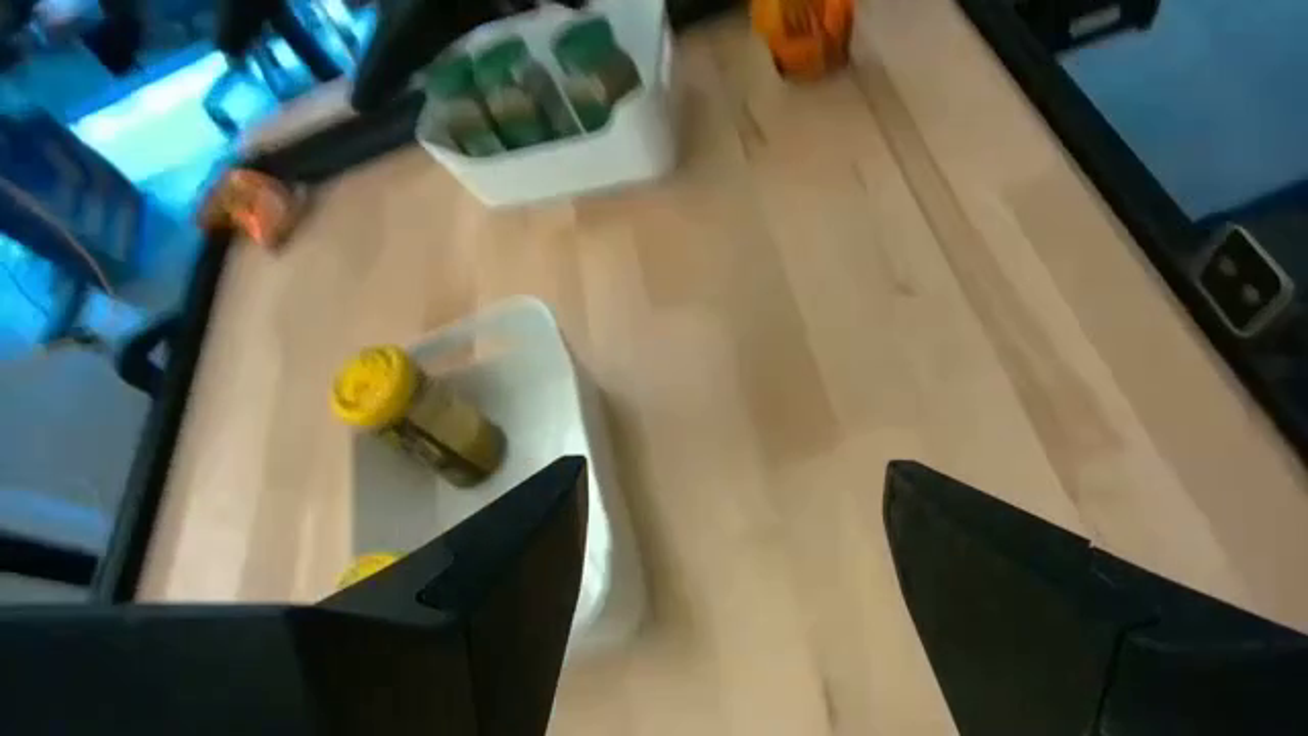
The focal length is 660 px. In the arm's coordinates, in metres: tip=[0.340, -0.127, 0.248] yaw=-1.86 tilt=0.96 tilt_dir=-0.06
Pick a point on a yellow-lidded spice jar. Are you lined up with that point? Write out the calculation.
Yellow-lidded spice jar: at (401, 405)
Going straight down, the gripper lands at: (852, 691)
Gap right in the picture: about -0.206 m
Gap up in the picture: about 0.136 m
Picture right, in the arm's axes = (cos(yaw), sin(yaw)) = (cos(-1.86), sin(-1.86)) = (-0.285, -0.958)
Picture up, in the arm's axes = (-sin(yaw), cos(yaw)) = (0.958, -0.285)
Move = gap right * picture right + gap up * picture up = -0.206 * (-0.285, -0.958) + 0.136 * (0.958, -0.285) = (0.189, 0.159) m
Goal = tip + move = (0.340, -0.127) + (0.189, 0.159) = (0.529, 0.032) m
Length of the move = sqrt(0.189^2 + 0.159^2) = 0.247 m
Lined up (within 0.02 m)? 0.247 >= 0.02, so no
